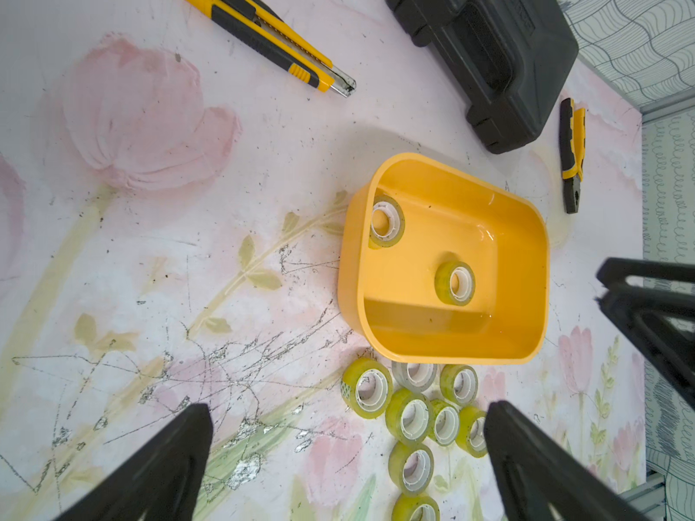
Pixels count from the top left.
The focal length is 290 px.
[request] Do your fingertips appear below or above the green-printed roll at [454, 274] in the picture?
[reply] below
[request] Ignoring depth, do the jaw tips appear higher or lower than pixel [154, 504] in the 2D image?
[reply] higher
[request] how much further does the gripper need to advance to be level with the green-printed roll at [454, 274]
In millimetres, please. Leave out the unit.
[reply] 233
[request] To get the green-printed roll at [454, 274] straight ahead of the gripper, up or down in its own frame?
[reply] down
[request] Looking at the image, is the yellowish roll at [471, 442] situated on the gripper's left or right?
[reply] right
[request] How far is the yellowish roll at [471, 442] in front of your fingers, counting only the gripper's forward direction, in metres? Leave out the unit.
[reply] 0.142
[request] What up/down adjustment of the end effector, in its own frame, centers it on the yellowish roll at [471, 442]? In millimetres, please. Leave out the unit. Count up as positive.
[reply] -238
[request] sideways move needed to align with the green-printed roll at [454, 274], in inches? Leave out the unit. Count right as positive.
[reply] 4.8
